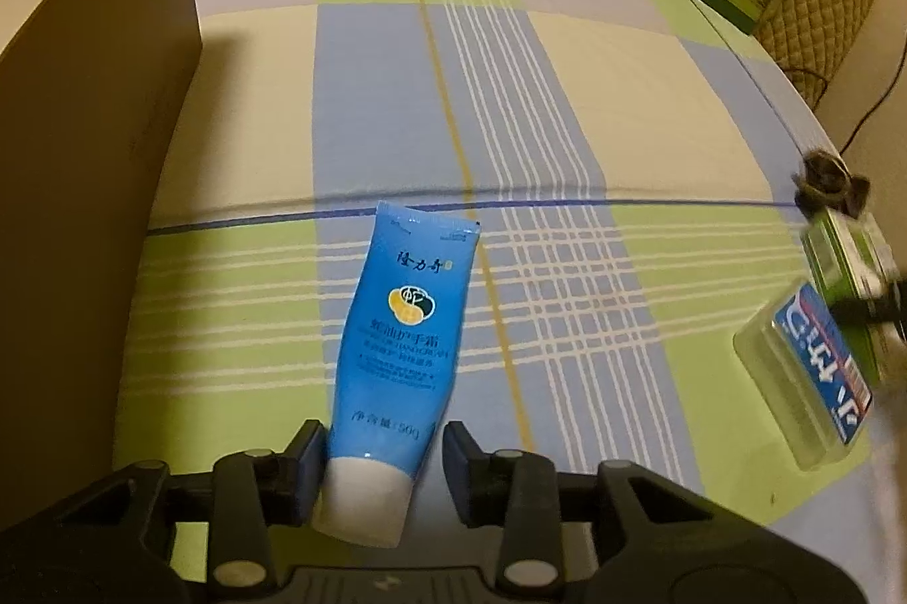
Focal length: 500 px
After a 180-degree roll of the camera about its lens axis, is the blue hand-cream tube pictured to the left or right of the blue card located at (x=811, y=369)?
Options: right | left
right
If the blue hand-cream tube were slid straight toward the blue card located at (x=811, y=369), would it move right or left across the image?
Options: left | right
right
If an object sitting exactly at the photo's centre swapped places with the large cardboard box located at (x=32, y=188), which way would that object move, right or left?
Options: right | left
left
